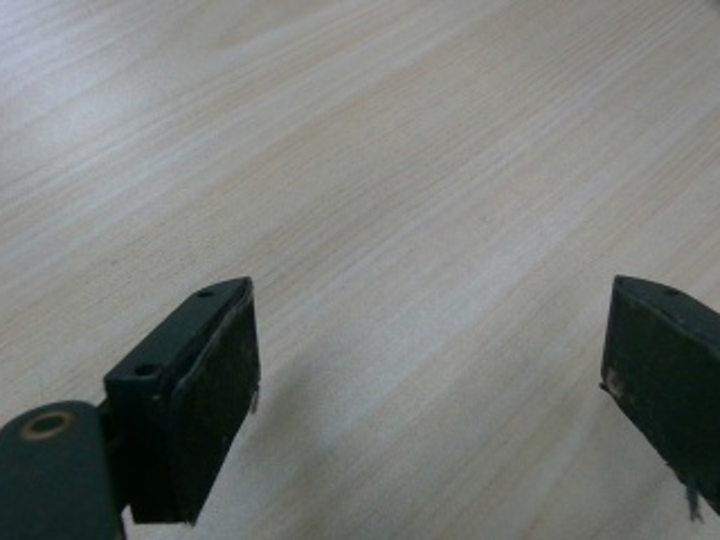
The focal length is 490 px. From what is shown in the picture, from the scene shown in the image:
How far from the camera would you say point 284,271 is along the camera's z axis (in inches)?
5.16

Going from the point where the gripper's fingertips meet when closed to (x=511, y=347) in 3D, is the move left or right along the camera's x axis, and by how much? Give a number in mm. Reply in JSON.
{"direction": "right", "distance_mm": 19}

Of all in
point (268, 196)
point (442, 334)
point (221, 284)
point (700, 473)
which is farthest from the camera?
point (268, 196)

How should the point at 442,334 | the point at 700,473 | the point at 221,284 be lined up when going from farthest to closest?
the point at 442,334 > the point at 221,284 > the point at 700,473

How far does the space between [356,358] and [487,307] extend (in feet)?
0.116

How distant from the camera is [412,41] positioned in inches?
6.79

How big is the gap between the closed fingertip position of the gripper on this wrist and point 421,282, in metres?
0.015

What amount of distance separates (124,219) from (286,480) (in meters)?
0.086

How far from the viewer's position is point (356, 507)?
10.3 centimetres

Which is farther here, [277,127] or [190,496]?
[277,127]

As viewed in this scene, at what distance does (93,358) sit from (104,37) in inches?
4.93

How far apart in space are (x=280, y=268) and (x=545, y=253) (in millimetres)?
71

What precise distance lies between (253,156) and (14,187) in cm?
7.0

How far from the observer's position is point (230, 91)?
0.543 feet

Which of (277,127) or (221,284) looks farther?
(277,127)

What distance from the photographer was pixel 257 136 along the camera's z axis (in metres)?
0.155

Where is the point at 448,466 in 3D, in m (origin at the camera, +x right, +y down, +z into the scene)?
(0.019, 0.043, 0.105)

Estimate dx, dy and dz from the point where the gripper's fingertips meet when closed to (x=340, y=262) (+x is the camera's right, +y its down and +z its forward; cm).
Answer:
(-2.2, -1.0, 1.9)

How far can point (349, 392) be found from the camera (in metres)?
0.115

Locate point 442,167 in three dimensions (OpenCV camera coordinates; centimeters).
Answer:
(2.5, -3.1, 14.4)

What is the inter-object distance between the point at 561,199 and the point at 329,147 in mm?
71

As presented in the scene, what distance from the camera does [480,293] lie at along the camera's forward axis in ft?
0.407

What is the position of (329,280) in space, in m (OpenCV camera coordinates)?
(-0.008, 0.003, 0.129)

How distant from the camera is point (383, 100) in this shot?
0.522ft

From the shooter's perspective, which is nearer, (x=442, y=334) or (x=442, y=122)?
(x=442, y=334)

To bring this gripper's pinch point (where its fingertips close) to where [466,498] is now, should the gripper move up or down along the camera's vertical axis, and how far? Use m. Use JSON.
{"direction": "down", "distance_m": 0.041}

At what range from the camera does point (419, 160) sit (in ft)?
0.479
